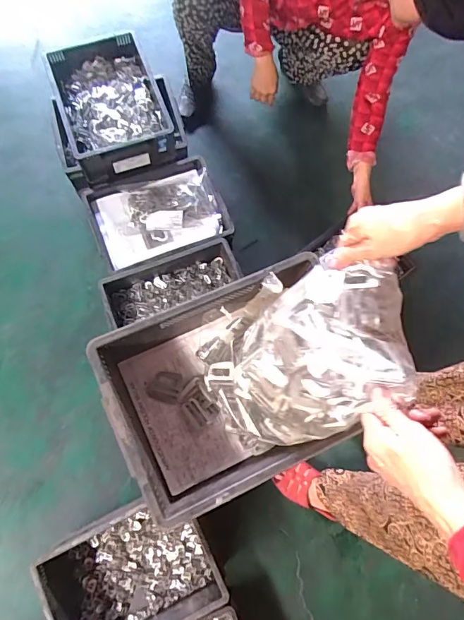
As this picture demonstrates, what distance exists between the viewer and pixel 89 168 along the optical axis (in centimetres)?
105.7

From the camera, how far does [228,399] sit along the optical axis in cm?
63.5

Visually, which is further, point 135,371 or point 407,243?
point 135,371

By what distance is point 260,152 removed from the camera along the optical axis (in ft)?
4.593

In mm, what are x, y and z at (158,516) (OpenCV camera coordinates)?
(-86, 241, 499)

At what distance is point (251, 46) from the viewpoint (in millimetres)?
1108

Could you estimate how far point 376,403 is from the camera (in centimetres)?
39.8

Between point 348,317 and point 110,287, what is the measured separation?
30.72 inches

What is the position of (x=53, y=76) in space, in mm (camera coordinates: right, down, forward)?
(-444, -581, 1066)

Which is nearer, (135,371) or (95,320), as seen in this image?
(135,371)

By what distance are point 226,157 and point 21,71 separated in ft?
2.425

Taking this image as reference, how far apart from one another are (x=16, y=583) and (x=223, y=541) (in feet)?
1.746

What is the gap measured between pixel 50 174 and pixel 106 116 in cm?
36.8

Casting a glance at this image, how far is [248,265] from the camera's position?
1.338 meters

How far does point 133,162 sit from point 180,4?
1.298 ft

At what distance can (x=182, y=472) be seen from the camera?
0.616m

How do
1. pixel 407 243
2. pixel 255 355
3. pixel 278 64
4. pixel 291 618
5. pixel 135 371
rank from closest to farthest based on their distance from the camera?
pixel 407 243 → pixel 255 355 → pixel 135 371 → pixel 291 618 → pixel 278 64

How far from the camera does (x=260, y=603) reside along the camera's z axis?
3.516ft

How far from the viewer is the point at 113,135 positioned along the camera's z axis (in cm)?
106.2

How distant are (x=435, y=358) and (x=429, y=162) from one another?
2.394 ft

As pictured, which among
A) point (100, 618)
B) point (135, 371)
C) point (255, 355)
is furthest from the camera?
point (100, 618)

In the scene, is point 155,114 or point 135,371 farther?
point 155,114

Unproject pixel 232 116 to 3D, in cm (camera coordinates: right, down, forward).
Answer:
(0.1, -67.6, 149.9)
